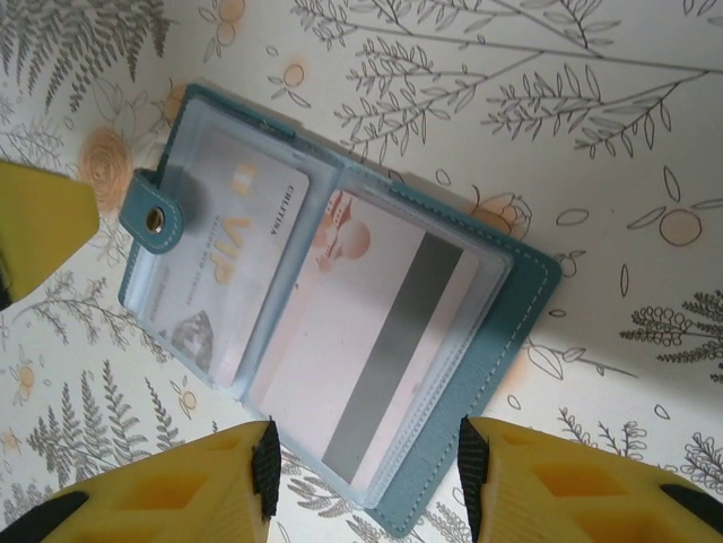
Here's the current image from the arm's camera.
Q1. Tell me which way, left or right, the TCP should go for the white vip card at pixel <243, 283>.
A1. Left.

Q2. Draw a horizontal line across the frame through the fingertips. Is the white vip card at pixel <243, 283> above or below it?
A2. Above.

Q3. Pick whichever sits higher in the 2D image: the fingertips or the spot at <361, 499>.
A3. The fingertips.

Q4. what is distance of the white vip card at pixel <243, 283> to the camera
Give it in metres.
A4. 0.161 meters.

